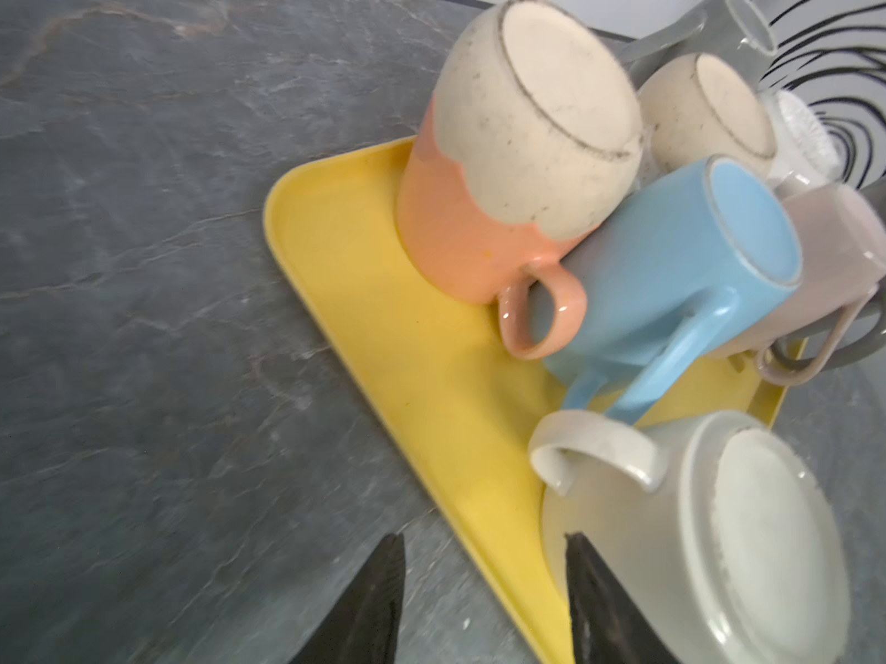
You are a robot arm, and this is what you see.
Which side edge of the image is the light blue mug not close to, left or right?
Left
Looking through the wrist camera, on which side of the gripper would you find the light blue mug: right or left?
Right
